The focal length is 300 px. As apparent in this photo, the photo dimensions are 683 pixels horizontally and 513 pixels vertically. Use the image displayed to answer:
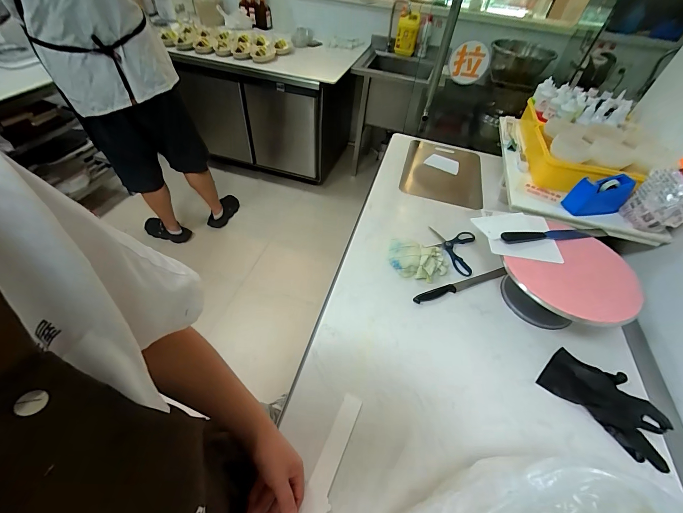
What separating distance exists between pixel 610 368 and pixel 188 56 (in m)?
2.672

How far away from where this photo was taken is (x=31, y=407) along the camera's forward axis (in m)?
0.170

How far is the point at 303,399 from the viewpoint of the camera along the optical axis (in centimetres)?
56.8

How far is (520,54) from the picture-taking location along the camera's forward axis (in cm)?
185.0

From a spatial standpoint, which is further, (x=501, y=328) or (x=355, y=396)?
(x=501, y=328)

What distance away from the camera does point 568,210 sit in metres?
0.780

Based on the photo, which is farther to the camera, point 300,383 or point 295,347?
point 295,347

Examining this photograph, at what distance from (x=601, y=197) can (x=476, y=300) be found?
1.297 feet

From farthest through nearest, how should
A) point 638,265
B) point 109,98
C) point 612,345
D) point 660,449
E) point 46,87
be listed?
point 46,87 > point 109,98 > point 638,265 > point 612,345 > point 660,449

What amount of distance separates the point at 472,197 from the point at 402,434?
0.879m

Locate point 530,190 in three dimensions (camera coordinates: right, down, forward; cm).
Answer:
(53.9, -18.8, 85.3)

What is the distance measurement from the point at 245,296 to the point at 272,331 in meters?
0.400

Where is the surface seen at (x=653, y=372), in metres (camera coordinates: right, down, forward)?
(0.698, 0.260, 0.669)

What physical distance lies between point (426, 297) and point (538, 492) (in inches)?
18.06

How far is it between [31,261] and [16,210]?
32 mm

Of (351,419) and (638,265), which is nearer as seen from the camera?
(351,419)

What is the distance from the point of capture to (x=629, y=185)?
73.8 centimetres

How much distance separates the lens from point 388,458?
20.92 inches

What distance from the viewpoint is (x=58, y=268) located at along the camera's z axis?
193mm

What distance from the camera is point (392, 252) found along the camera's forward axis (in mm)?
809

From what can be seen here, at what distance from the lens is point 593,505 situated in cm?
30.2

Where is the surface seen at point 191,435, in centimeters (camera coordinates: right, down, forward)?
(-13.1, 15.5, 25.9)

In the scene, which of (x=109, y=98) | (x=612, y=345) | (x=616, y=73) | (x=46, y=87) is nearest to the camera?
(x=612, y=345)
